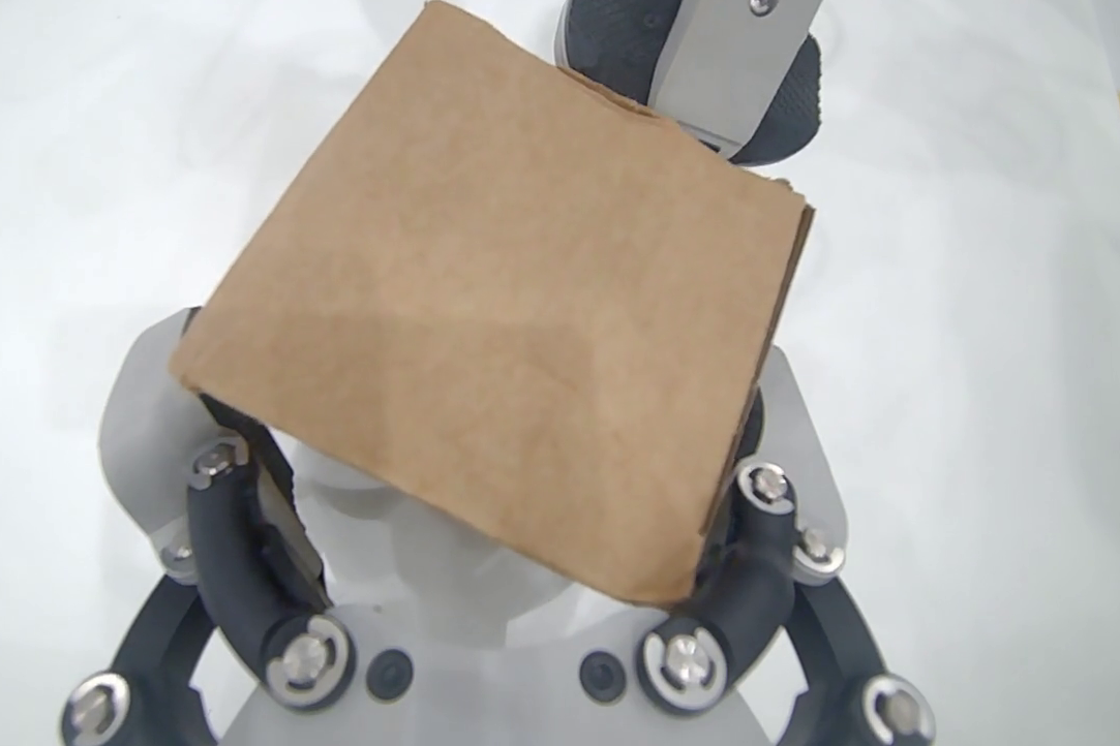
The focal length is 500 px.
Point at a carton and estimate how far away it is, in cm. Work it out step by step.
Pixel: (501, 289)
Opposite edges: (292, 182), (744, 407)
Span in pixels = √((744 − 292)² + (407 − 182)²) = 505 px
True span ≈ 8.1 cm
Depth = focal length × true span / span in pixels = 500 × 8.1 / 505 = 8.0 cm
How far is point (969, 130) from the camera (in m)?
0.22
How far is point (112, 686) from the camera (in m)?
0.06
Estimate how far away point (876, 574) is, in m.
0.15
